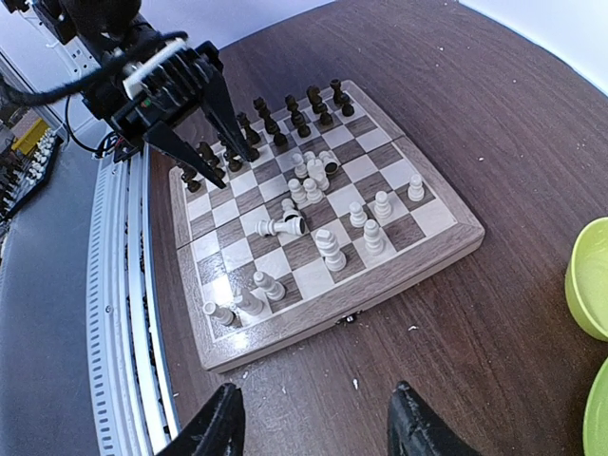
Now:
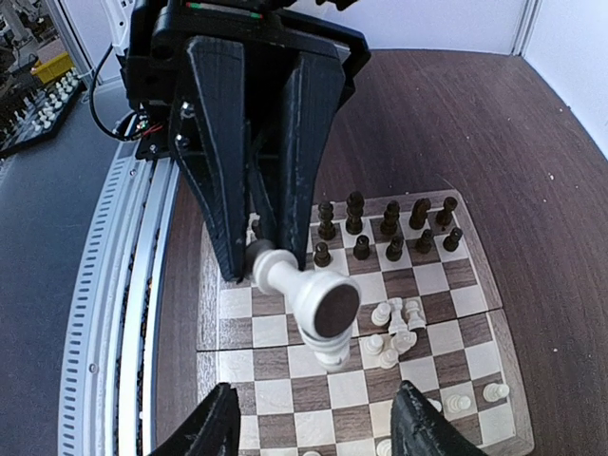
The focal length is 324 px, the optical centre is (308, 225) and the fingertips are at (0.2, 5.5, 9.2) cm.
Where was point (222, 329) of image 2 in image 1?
[192, 226]
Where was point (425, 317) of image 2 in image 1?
[338, 160]
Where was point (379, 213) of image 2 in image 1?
[289, 114]
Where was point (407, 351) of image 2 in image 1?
[329, 187]
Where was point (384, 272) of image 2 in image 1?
[300, 145]
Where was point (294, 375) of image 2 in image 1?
[248, 233]
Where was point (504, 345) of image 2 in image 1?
[416, 158]
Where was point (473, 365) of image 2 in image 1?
[391, 179]
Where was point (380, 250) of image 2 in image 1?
[294, 134]
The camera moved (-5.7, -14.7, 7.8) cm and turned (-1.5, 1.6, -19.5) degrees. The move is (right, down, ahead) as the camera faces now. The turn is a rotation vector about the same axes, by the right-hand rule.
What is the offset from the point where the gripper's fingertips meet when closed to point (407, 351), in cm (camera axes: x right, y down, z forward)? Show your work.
In image 1: (329, 187)
Lens distortion: too large to triangulate
Depth by eye ~ 25.2 cm
Right of the camera ~ 8.4 cm
Down from the camera ~ 10.7 cm
Offset = (right, down, depth) - fingertips = (8.4, 10.7, 25.2) - (0.2, 5.5, 9.2) = (8.2, 5.2, 16.0) cm
If I closed now, would that point be between the fingertips? no
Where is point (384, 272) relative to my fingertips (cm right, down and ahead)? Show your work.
In image 1: (300, 145)
Lens distortion: small
With the camera's turn undone = (300, 145) rotated by (1.5, -1.6, 19.5) degrees = (320, 137)
Parallax in y = 137 - 272 = -135 px
Pixels from centre = 137 - 225 = -88 px
Depth = (focal length * move down - pixels from centre * move ahead) / parallax = (324 * (-14.7) - (-88) * 7.8) / (-135) = (-4762.8 - (-686.4)) / (-135) = -4076.4 / (-135) = 30.2 cm
Right of the camera = (x - centre x) * depth / focal length = (384 - 308) * 30.2 / 324 = 7.1 cm
Down from the camera = (y - centre y) * depth / focal length = (272 - 225) * 30.2 / 324 = 4.4 cm
Offset = (right, down, depth) - fingertips = (7.1, 4.4, 30.2) - (0.2, 5.5, 9.2) = (6.9, -1.1, 21.0) cm
If I closed now, would that point be between the fingertips? no
